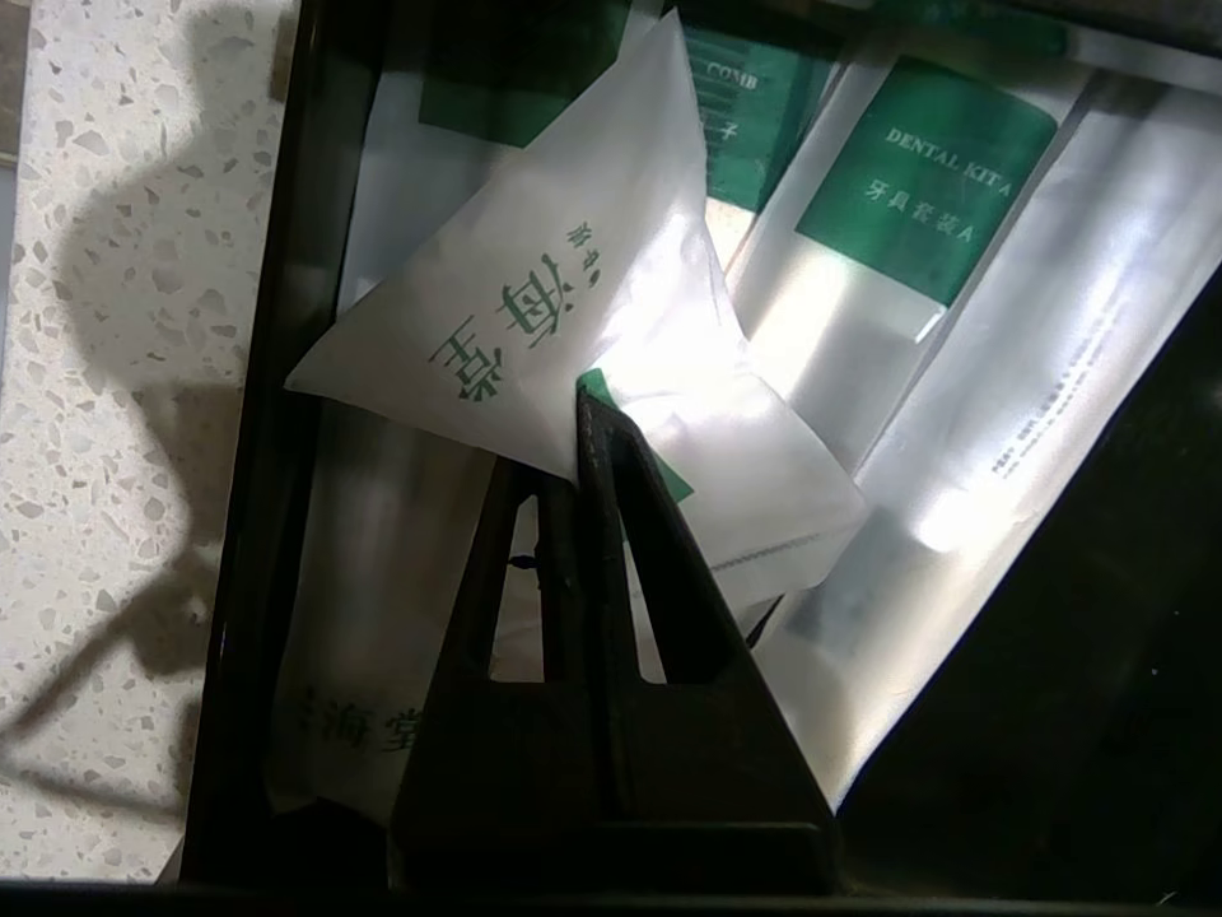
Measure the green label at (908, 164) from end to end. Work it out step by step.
True span ≈ 2.8 cm
Opposite edges: (854, 131), (1001, 220)
Span in the image = sqrt((1001 - 854)^2 + (220 - 131)^2) = 172 px
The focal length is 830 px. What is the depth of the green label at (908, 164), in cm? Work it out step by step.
Depth = focal length * true span / span in the image = 830 * 2.8 / 172 = 13.5 cm
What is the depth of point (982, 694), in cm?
16.8
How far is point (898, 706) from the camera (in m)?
0.154
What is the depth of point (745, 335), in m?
0.141
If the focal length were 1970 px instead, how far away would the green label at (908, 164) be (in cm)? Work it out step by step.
Depth = focal length * true span / span in the image = 1970 * 2.8 / 172 = 32.1 cm
